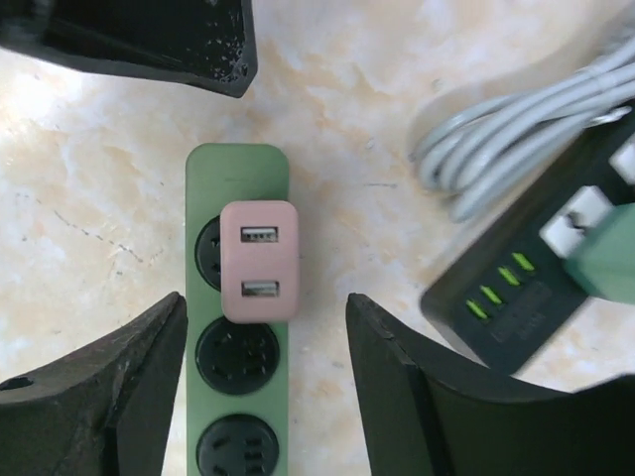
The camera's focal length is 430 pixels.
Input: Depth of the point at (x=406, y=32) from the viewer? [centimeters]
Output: 22.6 cm
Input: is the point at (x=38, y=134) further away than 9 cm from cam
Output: yes
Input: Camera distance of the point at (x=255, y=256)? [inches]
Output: 5.5 in
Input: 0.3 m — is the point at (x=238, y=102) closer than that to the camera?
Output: yes
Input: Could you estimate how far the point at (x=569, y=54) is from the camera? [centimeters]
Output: 24.2 cm
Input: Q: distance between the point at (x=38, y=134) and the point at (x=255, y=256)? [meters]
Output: 0.140 m
